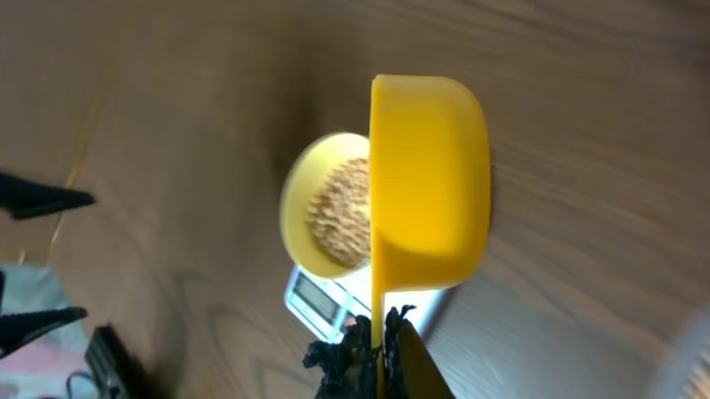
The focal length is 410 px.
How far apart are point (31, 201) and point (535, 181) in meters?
0.409

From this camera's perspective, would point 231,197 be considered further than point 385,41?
Yes

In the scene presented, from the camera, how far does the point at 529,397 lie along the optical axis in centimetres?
29.5

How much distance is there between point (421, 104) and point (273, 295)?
40.7 cm

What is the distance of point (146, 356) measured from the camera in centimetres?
61.2

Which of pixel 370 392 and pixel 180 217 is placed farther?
pixel 180 217

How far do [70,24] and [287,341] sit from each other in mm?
757

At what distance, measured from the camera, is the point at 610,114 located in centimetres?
29.7

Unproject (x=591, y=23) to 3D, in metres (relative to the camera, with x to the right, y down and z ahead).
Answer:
(0.185, -0.137, 0.317)

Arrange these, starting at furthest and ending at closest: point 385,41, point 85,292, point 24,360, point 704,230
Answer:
point 24,360 > point 85,292 > point 385,41 > point 704,230

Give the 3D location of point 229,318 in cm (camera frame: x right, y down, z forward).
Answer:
(-15.6, 14.8, 51.3)

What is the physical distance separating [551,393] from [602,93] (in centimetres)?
22.4

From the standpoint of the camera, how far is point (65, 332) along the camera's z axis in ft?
3.345

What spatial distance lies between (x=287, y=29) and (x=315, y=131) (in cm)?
16.3

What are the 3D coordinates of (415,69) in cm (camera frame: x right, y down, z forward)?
(6.1, -12.9, 40.9)

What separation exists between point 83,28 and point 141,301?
0.551 metres

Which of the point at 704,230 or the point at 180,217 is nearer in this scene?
the point at 704,230

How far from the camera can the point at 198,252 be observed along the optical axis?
577 millimetres

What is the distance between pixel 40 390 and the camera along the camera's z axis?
103.3 centimetres

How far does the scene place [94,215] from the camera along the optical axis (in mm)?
809

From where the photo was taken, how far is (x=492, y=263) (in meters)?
0.329

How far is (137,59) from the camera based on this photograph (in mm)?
812

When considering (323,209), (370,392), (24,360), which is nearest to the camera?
(370,392)
